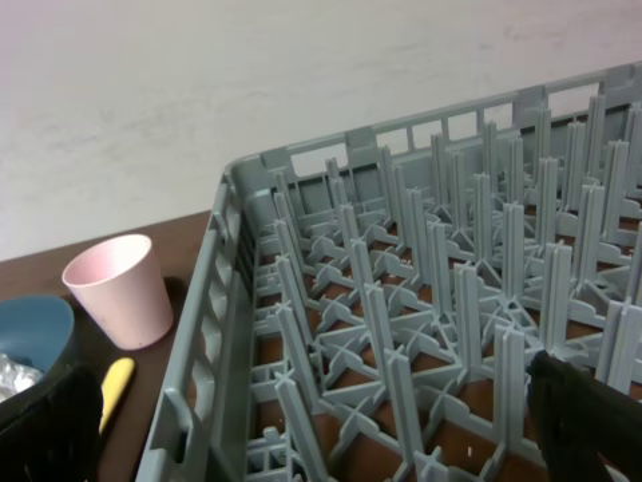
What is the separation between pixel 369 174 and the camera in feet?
1.629

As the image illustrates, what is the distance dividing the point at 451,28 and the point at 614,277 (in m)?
0.370

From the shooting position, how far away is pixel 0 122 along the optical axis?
0.534 metres

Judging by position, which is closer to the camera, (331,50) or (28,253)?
(331,50)

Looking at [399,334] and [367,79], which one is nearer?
[399,334]

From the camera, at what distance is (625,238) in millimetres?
362

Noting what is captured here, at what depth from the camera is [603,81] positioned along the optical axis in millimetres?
468

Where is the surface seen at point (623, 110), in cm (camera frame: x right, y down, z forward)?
(32.1, -13.8, 46.6)

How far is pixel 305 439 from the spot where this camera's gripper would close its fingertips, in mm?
141

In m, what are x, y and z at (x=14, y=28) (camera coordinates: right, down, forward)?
(-0.359, -0.248, 0.489)

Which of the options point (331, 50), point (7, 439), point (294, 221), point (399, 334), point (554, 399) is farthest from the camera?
point (331, 50)

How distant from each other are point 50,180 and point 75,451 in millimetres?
600

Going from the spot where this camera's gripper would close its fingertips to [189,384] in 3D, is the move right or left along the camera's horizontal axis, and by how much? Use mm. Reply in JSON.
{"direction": "left", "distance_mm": 62}

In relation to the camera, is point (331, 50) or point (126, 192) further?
point (126, 192)

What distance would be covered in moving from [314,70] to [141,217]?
31.9 centimetres

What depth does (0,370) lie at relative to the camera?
35.1cm

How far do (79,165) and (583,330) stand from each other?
59.5 centimetres

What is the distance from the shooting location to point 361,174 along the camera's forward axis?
0.495m

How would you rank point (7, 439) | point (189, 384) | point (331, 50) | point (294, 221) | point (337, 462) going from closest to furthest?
1. point (7, 439)
2. point (189, 384)
3. point (337, 462)
4. point (294, 221)
5. point (331, 50)

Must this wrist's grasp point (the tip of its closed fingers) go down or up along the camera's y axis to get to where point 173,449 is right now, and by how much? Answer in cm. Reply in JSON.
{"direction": "down", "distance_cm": 5.8}

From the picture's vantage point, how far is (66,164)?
56.8 centimetres

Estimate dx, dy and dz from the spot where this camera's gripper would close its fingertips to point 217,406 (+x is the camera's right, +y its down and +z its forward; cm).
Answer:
(-5.4, 5.7, 14.5)

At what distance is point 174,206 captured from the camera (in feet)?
2.018

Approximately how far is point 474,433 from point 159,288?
0.887ft

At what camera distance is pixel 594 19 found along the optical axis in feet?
1.825

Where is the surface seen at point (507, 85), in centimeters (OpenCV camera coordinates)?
(24.9, -20.8, 58.4)

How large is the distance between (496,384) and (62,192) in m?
0.595
